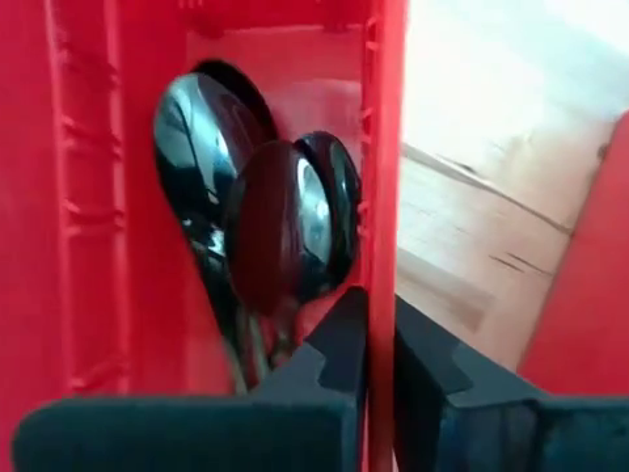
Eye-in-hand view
Judge whether the red bin at <383, 144> lies more than 40 millimeters away from the camera. (Y/N) Y.
how far away is the spot at pixel <549, 66> from the camera in this shot
Measure in millimeters. Digits only. 194
Which is the more distant of the spot at pixel <186, 331> and the spot at pixel <34, 97>? spot at pixel <186, 331>
Quick one: the spot at pixel <156, 185> or the spot at pixel <7, 81>, which is farther out from the camera? spot at pixel <156, 185>
i need the depth for the spot at pixel <568, 92>
Measure in millimeters. Digits only. 194
How much distance separates the camera from the spot at pixel <296, 255>, in millimeters? Digits only. 143
